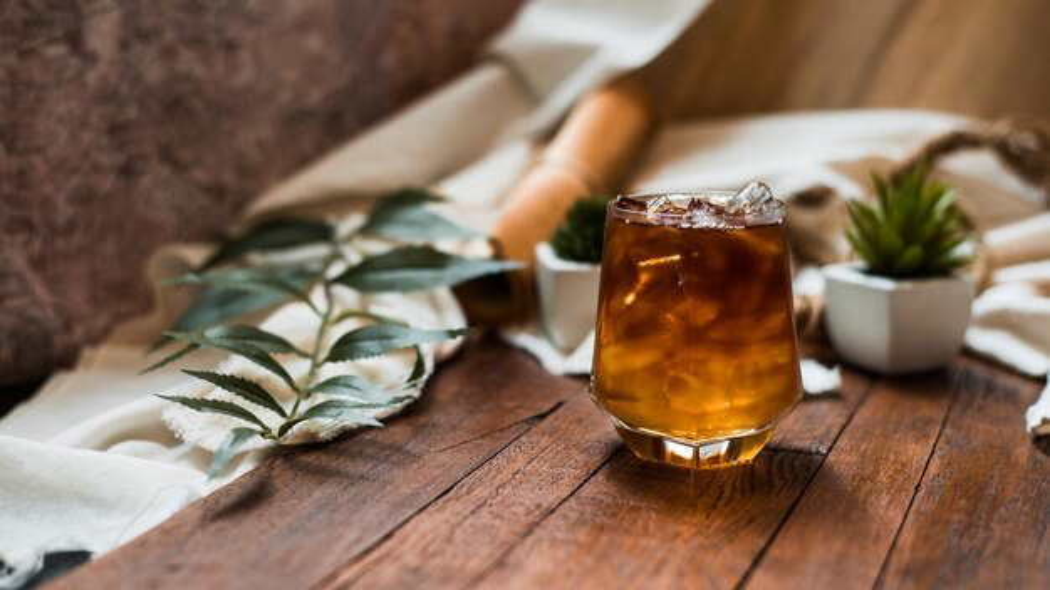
Question: please estimate depth for the glass rim at (698,193)
a. 65 cm
b. 22 cm
c. 38 cm
Answer: a. 65 cm

Question: please estimate depth for the white ceramic pot at (896,319)
a. 35 cm
b. 152 cm
c. 73 cm
d. 316 cm
Answer: c. 73 cm

Question: please estimate depth for the leafy branch at (316,289)
a. 48 cm
b. 80 cm
Answer: b. 80 cm

Question: please estimate depth for the wooden rolling pin at (557,188)
a. 38 cm
b. 84 cm
Answer: b. 84 cm

